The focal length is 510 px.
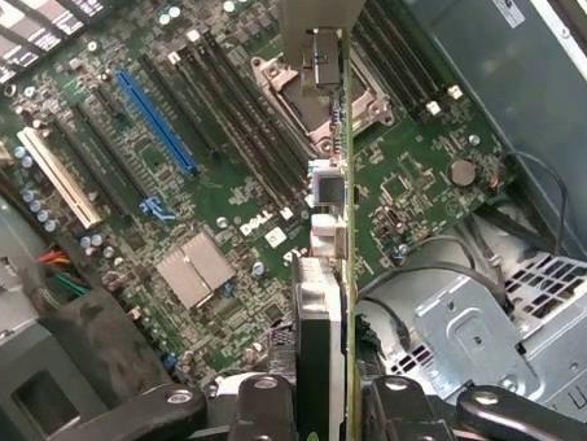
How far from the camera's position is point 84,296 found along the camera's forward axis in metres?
0.334

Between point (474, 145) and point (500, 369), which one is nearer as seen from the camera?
point (500, 369)

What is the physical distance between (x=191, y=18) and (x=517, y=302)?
0.319 m

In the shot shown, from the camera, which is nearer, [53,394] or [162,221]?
[53,394]

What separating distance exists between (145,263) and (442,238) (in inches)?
8.64

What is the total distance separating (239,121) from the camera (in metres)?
0.381

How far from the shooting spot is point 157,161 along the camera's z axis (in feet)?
1.263

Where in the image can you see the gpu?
(322, 263)

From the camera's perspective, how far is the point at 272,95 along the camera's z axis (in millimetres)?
380

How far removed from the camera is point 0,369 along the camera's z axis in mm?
250

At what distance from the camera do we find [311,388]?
12.5cm

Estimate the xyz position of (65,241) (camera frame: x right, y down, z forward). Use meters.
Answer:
(-0.165, 0.015, 0.371)

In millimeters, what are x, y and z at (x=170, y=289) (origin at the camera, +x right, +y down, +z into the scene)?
(-93, 52, 392)

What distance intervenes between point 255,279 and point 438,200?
0.154 meters

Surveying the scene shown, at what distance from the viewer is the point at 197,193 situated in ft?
1.271

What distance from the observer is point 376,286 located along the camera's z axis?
1.290ft

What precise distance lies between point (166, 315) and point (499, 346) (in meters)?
0.236

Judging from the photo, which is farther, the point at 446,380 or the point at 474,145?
the point at 474,145
